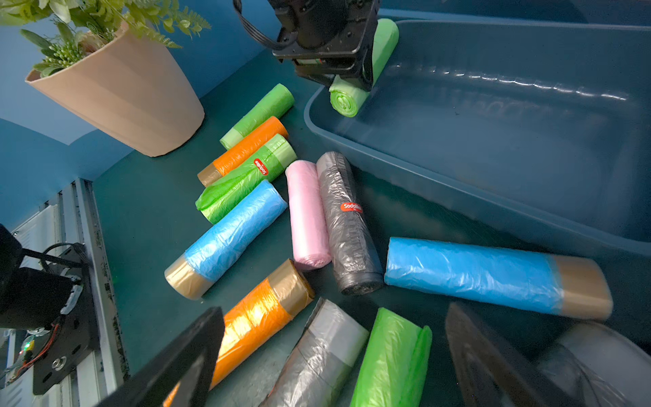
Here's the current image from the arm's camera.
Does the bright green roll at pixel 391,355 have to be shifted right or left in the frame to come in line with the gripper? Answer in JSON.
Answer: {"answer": "left"}
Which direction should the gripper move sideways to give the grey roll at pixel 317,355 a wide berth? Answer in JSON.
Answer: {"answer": "right"}
